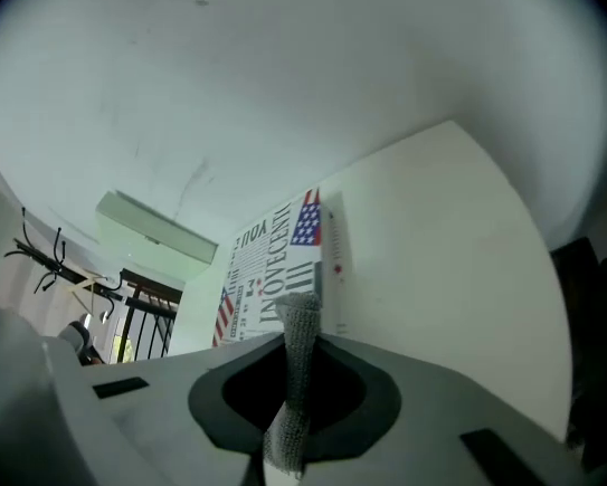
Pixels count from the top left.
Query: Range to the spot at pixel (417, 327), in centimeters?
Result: ~9.7 centimeters
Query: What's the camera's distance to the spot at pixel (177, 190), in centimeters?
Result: ~28.0 centimeters
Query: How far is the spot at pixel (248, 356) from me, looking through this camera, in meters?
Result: ~0.068 meters
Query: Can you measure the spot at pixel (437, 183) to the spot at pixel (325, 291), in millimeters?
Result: ~141 millimeters
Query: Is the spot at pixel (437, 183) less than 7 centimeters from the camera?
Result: no
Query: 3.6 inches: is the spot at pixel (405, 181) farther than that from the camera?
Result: yes
